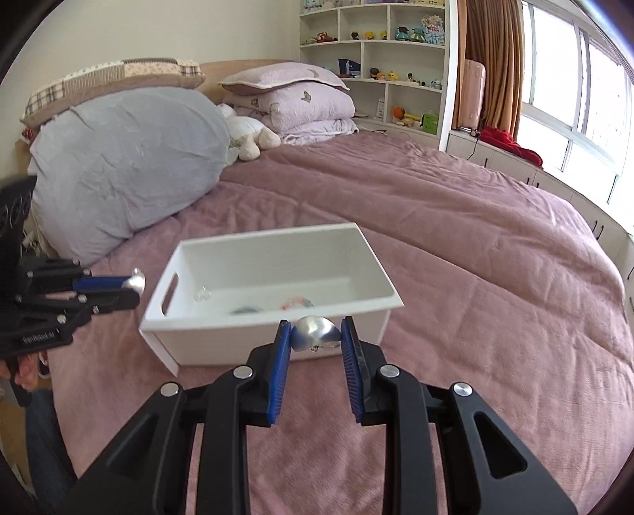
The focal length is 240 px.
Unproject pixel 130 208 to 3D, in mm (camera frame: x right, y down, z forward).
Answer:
(-432, -128, 431)

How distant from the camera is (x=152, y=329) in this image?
0.676ft

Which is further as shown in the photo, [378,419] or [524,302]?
[524,302]

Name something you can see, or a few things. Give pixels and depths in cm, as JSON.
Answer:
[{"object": "grey pillow", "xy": [126, 162], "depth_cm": 37.1}]

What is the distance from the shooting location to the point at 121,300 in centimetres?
13.6

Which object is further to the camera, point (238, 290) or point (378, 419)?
point (238, 290)

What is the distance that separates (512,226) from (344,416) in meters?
0.577

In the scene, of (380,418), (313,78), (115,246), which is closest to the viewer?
(380,418)

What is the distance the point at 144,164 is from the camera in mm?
413

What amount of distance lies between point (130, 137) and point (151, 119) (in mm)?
75

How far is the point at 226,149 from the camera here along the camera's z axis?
0.606 metres

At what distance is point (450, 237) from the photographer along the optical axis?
0.459 metres

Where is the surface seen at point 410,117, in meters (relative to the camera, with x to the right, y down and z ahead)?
(0.584, -0.915, 1.247)

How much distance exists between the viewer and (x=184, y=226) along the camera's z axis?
54.8 centimetres

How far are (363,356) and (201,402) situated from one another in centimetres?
6.3

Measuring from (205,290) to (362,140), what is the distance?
1.132m

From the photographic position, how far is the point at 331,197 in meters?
0.598

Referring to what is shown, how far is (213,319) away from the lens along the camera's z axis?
0.726 feet
